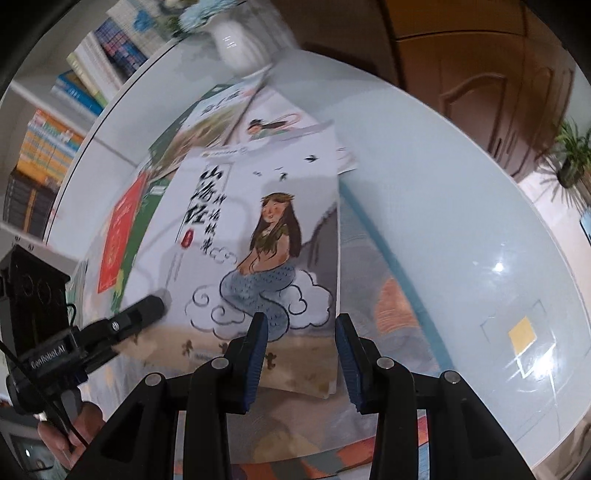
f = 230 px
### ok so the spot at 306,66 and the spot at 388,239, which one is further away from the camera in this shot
The spot at 306,66

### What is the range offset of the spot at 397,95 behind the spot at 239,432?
50 mm

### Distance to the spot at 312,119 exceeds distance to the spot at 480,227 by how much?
78 mm

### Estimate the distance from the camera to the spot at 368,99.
200 mm

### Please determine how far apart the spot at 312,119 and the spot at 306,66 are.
194 mm

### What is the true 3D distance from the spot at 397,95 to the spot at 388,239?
181 mm

